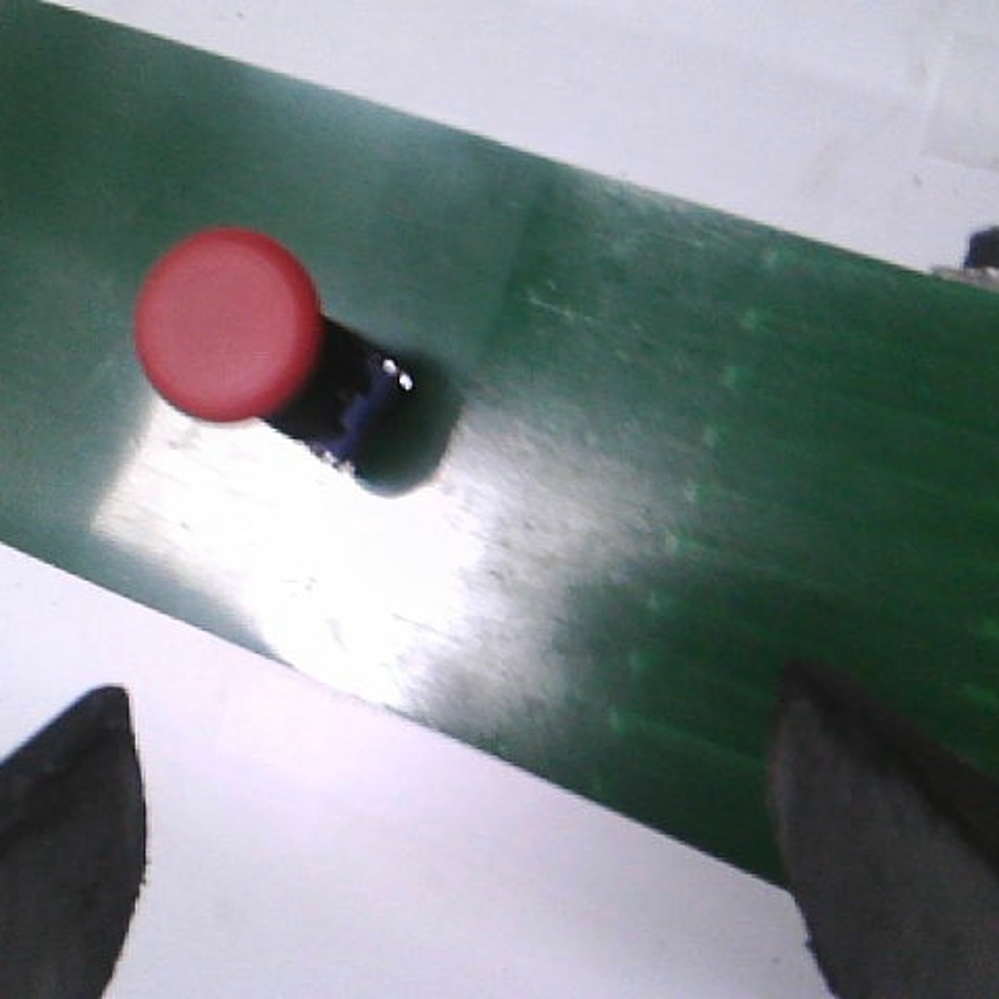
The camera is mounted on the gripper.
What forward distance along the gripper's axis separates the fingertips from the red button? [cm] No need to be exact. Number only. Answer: 8
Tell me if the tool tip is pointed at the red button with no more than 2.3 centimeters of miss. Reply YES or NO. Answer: NO
